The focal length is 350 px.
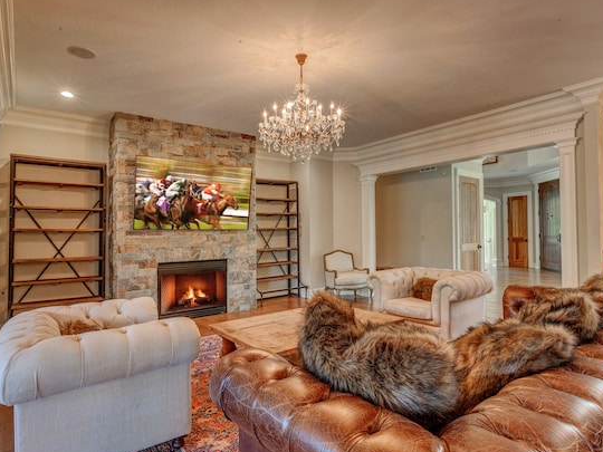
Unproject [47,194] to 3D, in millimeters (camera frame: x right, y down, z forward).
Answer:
(-3298, -406, 4474)

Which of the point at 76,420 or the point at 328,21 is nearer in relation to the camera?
the point at 76,420

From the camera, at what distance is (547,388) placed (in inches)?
38.1

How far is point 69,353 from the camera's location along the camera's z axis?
63.5 inches

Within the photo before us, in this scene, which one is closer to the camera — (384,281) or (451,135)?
(384,281)

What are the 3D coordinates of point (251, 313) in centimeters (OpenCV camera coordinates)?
(-78, 136, 548)

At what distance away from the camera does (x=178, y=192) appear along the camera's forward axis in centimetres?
492

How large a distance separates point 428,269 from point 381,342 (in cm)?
370

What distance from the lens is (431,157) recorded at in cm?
553

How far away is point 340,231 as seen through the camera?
6877mm

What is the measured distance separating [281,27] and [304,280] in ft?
15.5

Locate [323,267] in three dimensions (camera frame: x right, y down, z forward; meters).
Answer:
(0.41, 0.79, 6.71)

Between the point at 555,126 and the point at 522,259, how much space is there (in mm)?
7780

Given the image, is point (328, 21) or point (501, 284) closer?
point (328, 21)

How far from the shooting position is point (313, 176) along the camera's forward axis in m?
6.57

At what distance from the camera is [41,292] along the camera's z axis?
443 centimetres

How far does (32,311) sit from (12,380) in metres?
0.83

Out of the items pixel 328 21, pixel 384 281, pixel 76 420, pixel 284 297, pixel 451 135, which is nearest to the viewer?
pixel 76 420

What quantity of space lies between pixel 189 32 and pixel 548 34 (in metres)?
2.87

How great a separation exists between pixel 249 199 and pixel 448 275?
10.2 feet

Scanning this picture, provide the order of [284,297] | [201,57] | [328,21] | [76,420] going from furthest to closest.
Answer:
[284,297], [201,57], [328,21], [76,420]

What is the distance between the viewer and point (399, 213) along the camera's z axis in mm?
7608

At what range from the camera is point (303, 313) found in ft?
4.30
